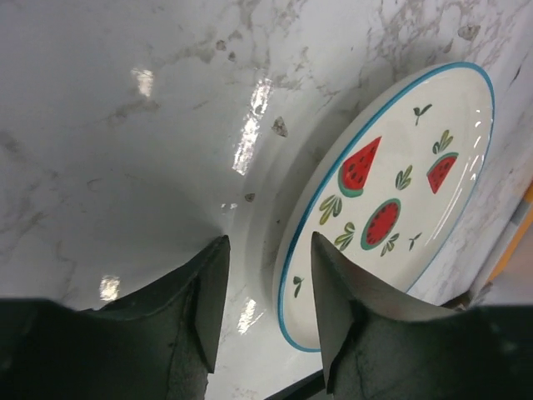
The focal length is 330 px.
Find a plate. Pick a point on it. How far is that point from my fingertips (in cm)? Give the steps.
Where the fingertips would meet: pixel (267, 242), depth ≈ 14.9 cm
Plate: pixel (386, 195), depth ≈ 21.0 cm
Ahead = object depth - fingertip depth = 21.0 - 14.9 = 6.1 cm
Right of the fingertips ≈ 7.6 cm
Down from the fingertips ≈ -2.2 cm
Total distance = sqrt(ahead^2 + right^2 + down^2) = sqrt(6.1^2 + 7.6^2 + (-2.2)^2) = 10.0 cm
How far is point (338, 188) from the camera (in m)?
0.173
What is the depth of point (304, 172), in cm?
16.4
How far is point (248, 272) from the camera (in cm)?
17.3
